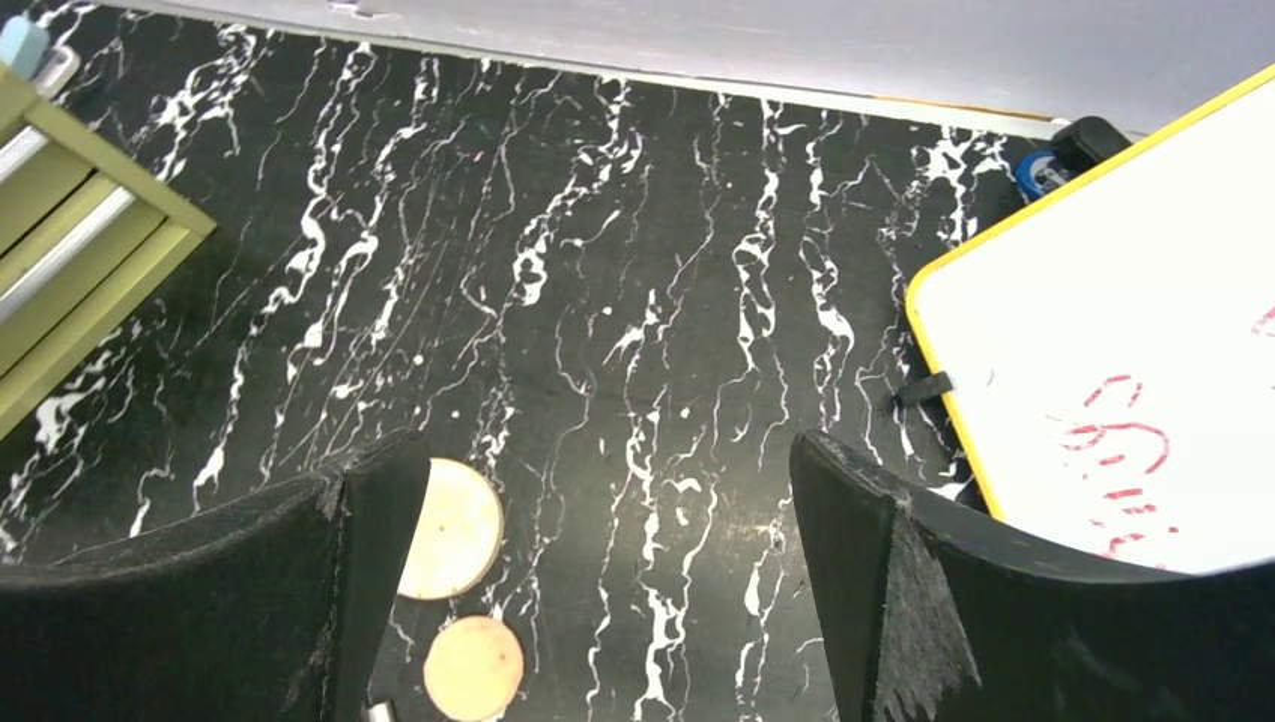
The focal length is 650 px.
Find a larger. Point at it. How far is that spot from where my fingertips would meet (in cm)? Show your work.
Where the fingertips would meet: pixel (604, 445), depth ≈ 14.9 cm
Larger: pixel (453, 530), depth ≈ 41.0 cm
Ahead = object depth - fingertip depth = 41.0 - 14.9 = 26.1 cm
Right of the fingertips ≈ -10.9 cm
Down from the fingertips ≈ 8.5 cm
Straight-line distance = sqrt(ahead^2 + right^2 + down^2) = sqrt(26.1^2 + (-10.9)^2 + 8.5^2) = 29.5 cm
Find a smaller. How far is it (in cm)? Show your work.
Position in the image: (472, 668)
Opposite edges: (423, 668), (523, 668)
Size in pixels = 523 - 423 = 100 px
Actual size ≈ 6.1 cm
Depth = focal length * actual size / size in pixels = 650 * 6.1 / 100 = 39.6 cm
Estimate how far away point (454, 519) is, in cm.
41.1
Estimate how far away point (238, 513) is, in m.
0.094
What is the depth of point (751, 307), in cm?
45.7
